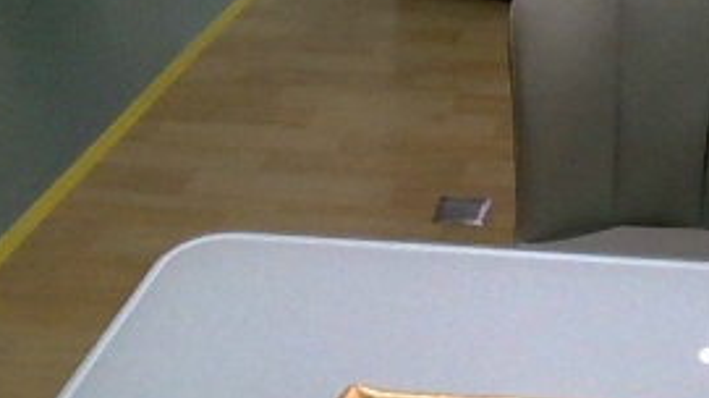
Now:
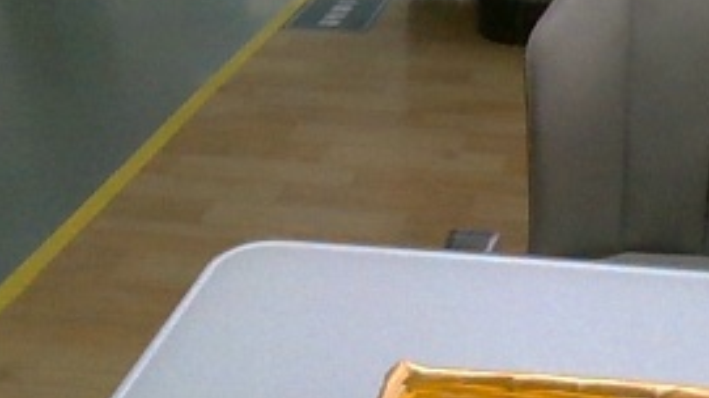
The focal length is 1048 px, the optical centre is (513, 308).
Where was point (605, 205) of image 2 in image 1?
[595, 180]
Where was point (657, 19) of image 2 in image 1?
out of view
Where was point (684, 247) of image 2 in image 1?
[679, 224]
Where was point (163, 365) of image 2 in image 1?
[103, 377]
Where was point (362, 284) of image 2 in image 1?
[325, 280]
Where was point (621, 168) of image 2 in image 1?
[611, 141]
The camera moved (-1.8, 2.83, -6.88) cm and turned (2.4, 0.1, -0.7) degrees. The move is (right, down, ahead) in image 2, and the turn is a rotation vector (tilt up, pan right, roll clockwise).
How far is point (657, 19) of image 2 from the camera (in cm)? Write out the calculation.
In image 1: out of view, so can't triangulate
Depth ≈ 107.3 cm
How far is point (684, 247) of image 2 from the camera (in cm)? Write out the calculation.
In image 1: (679, 224)
Lens distortion: small
With the camera's turn undone = (679, 224) rotated by (-2.4, -0.1, 0.7) degrees = (677, 270)
Parallax in y = 270 − 247 = 23 px
Pixels from centre = 270 − 308 = -38 px
Depth = (focal length × move down − pixels from centre × move ahead) ÷ parallax = (1048 × 2.83 − (-38) × (-6.88)) ÷ 23 = (2965.84 − 261.44) ÷ 23 = 2704.4 ÷ 23 = 117.6 cm
